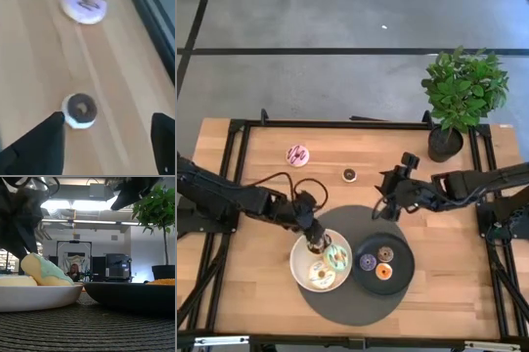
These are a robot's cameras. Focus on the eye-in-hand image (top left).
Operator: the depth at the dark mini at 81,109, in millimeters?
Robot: I'd estimate 360 millimeters.
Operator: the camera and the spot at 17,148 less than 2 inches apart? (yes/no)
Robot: No.
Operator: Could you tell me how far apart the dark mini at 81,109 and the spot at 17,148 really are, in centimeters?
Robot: About 28.7 centimeters.
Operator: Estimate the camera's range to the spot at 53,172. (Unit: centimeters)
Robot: The camera is 9.1 centimeters from the spot at 53,172.
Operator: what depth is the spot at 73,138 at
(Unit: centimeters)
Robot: 35.6 centimeters from the camera.
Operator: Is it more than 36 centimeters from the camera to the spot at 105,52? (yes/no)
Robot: Yes.
